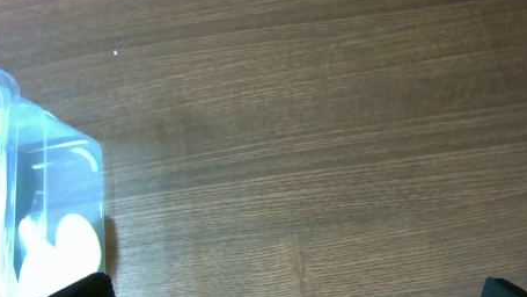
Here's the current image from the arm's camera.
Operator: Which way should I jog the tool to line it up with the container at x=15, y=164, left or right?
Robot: left
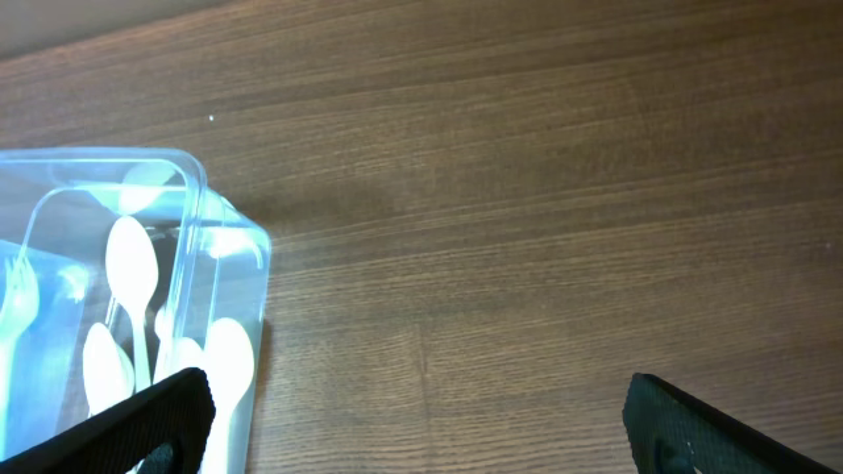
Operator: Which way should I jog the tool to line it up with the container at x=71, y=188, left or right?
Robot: left
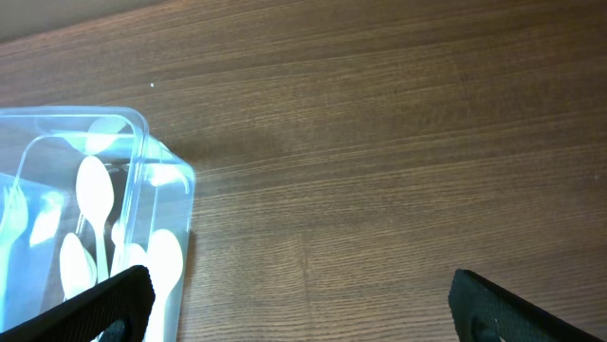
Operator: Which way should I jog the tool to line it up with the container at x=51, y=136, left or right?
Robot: left
